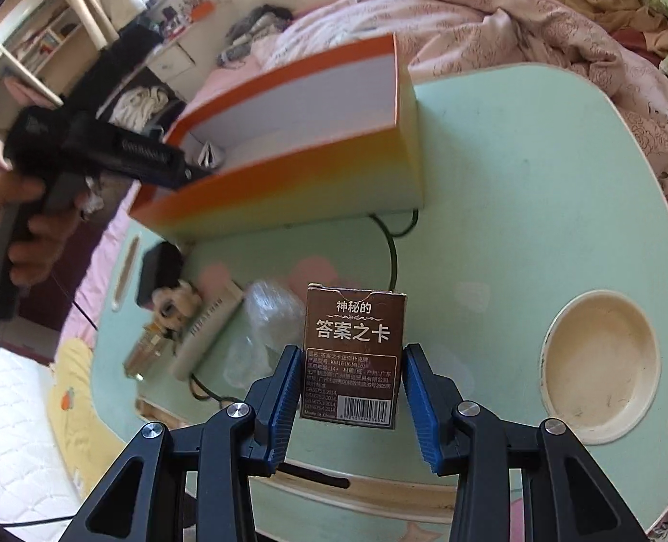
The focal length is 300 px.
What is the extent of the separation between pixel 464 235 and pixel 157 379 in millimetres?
272

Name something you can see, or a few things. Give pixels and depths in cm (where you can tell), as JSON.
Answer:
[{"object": "white tube", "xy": [207, 330], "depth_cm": 19.3}, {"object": "orange box", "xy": [304, 167], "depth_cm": 15.4}, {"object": "glass bottle", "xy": [148, 350]}, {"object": "brown card box", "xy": [350, 352], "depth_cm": 11.0}, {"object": "green table", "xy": [521, 181], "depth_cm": 15.4}, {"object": "black pouch", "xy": [158, 270], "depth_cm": 22.8}]

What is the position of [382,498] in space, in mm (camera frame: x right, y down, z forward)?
(23, 119, 119)

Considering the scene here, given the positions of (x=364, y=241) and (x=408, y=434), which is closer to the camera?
(x=408, y=434)

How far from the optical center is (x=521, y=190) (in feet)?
0.496

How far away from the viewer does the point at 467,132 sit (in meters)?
0.184

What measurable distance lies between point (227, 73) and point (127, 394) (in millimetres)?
1322

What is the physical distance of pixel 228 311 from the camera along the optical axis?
0.649 ft

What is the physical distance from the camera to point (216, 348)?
202 mm

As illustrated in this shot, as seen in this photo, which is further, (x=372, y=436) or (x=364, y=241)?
(x=364, y=241)

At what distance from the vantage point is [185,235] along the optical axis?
0.248 meters

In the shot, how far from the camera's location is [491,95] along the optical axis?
0.618 ft

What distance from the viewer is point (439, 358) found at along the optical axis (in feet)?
0.455

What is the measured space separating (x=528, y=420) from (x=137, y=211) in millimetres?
308

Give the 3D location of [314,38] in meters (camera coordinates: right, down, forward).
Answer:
(-0.039, -0.383, 0.375)

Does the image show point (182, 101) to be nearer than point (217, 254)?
No

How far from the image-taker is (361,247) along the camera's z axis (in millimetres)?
183

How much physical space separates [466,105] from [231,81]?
1145 millimetres
